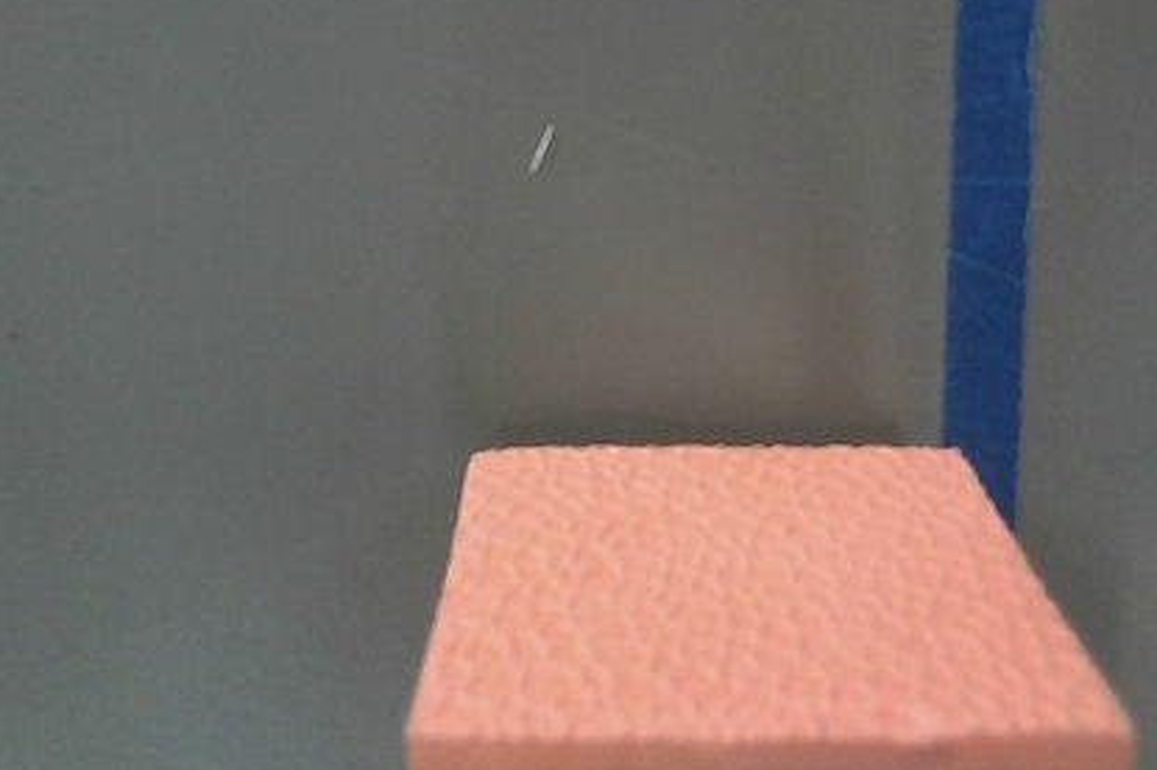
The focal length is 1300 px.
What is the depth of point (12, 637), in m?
0.171
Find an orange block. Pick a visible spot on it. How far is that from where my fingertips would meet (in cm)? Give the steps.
Where the fingertips would meet: at (726, 763), depth ≈ 16.0 cm
Orange block: at (756, 704), depth ≈ 11.6 cm
Forward = object depth − fingertip depth = 11.6 − 16.0 = -4.4 cm
Right of the fingertips ≈ -0.1 cm
Down from the fingertips ≈ -2.1 cm
Straight-line distance = √(forward² + right² + down²) = √((-4.4)² + (-0.1)² + (-2.1)²) = 4.9 cm
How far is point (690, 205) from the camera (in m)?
0.160
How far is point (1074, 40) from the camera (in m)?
0.156
